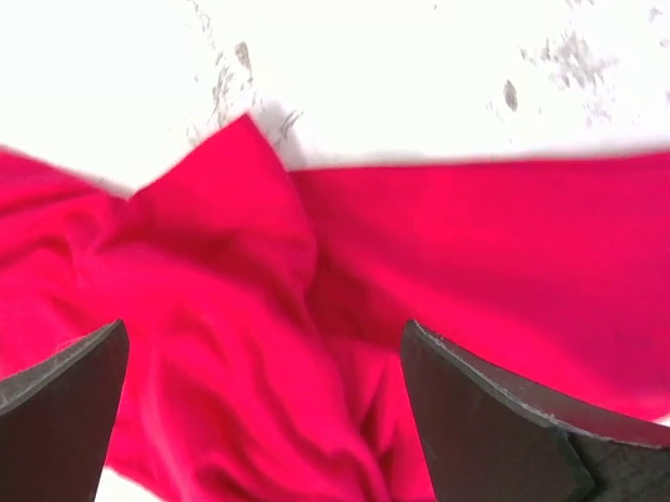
Does the crimson cloth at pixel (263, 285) lie closer than 20 centimeters to the tips of the claw?
=> yep
